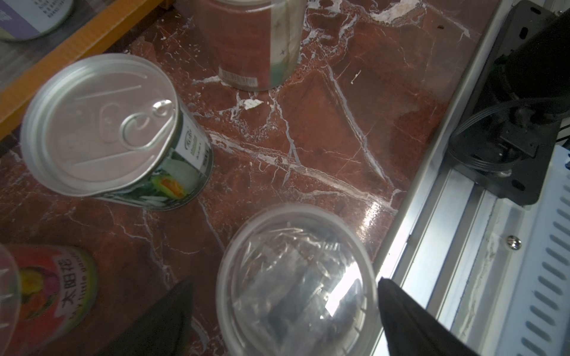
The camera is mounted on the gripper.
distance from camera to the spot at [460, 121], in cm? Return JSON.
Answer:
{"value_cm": 17.8}
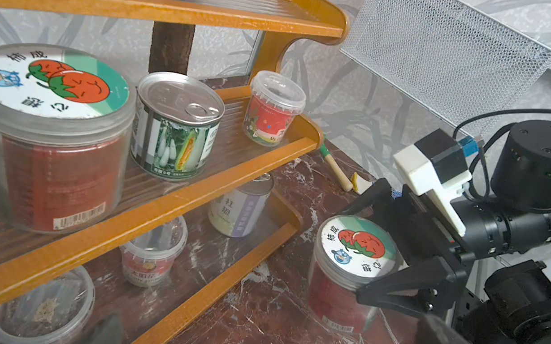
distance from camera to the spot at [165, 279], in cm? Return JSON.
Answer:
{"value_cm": 36.6}
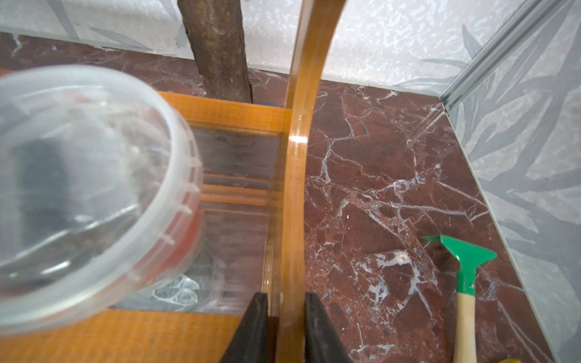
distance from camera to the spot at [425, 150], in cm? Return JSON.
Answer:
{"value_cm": 39.1}
